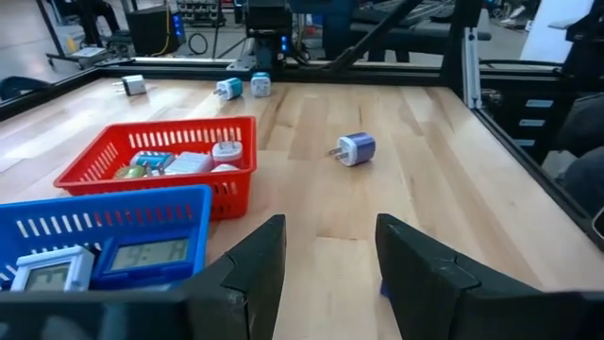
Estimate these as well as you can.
Would shifting the gripper to the left, as the camera sees it, shrink its sideways misalignment with the clock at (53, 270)?
Answer: yes
If this image were split down the middle into two tiles, which tile would hold the clock, left or right?
Answer: left
